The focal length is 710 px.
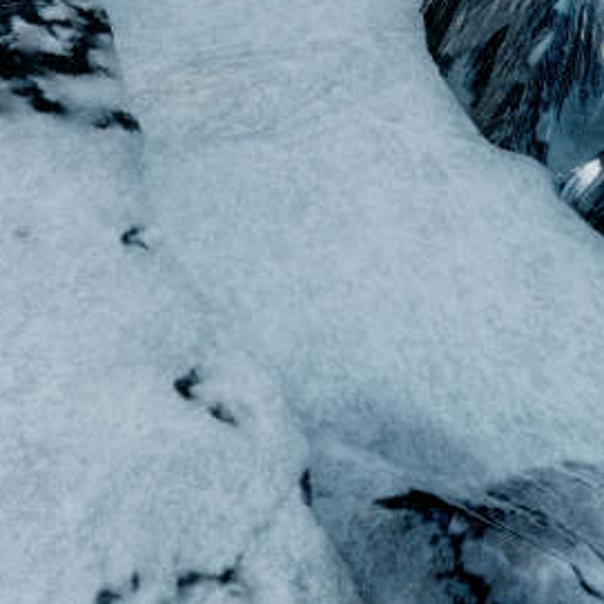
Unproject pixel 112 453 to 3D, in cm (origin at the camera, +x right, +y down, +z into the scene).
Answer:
(-93, 72, 343)

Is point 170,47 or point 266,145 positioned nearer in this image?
point 266,145

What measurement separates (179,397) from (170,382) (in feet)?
0.36

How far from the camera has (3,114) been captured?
4.91 meters

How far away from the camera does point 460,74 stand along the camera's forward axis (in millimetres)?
6182

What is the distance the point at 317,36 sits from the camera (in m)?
6.55

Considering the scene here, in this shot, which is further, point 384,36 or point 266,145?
point 384,36

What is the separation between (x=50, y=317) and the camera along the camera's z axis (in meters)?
3.88

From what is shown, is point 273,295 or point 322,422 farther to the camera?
point 273,295

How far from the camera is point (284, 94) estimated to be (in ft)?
19.5

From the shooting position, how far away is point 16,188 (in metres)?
4.48

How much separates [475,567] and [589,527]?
2.34ft

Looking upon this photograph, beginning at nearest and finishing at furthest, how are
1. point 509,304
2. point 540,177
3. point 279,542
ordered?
1. point 279,542
2. point 509,304
3. point 540,177

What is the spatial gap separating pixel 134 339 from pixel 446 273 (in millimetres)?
2165

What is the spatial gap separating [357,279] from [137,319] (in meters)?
1.50

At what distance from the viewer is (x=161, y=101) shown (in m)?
5.72

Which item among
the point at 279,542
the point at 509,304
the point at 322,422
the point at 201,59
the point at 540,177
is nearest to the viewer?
the point at 279,542

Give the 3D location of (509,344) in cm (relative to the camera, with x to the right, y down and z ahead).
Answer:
(120, 22, 474)

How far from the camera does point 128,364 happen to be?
3.87m

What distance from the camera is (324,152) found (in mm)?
5577

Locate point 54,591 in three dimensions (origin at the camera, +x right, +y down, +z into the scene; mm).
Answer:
(-1002, 1149, 2853)

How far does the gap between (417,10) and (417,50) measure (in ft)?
2.17

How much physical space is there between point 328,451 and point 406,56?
400 cm
